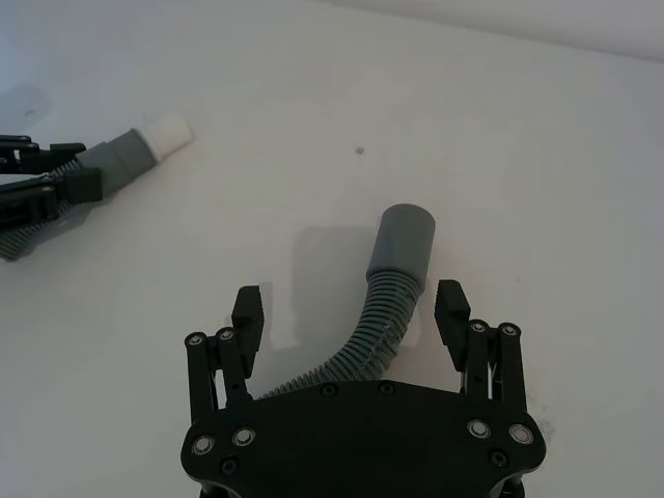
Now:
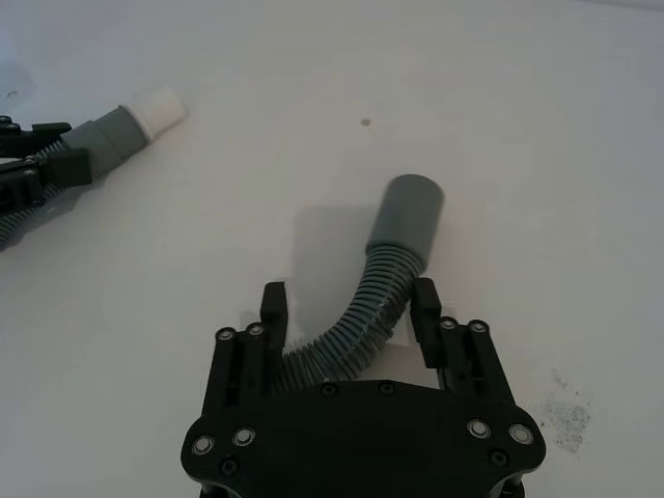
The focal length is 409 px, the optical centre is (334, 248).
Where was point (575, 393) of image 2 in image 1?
[542, 408]
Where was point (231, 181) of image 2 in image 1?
[232, 202]
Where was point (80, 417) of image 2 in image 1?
[82, 419]
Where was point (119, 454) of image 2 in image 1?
[118, 455]
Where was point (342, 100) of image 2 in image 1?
[338, 130]
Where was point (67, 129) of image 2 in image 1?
[82, 149]
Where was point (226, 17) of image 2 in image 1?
[234, 48]
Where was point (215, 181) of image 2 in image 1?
[217, 201]
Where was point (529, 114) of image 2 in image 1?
[510, 149]
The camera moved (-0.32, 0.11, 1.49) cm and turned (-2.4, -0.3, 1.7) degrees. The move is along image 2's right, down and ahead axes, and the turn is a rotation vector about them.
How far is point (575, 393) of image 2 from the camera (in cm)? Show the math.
Match in image 1: (542, 408)
Lens distortion: small
Without the rotation = (542, 408) rotated by (2.4, 0.3, -1.7) degrees = (546, 383)
Shift in x = 546 - 575 = -29 px
Pixels from centre = 546 - 334 = 212 px
Depth = (focal length * move right - pixels from centre * move ahead) / shift = (409 * (-0.32) - 212 * 1.49) / (-29) = (-130.88 - 315.88) / (-29) = -446.76 / (-29) = 15.4 cm
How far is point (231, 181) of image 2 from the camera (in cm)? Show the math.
Match in image 1: (232, 202)
Lens distortion: small
Without the rotation = (232, 202) rotated by (2.4, 0.3, -1.7) degrees = (232, 188)
Shift in y = 188 - 181 = 7 px, too small to triangulate
Estimated depth ~ 21.0 cm
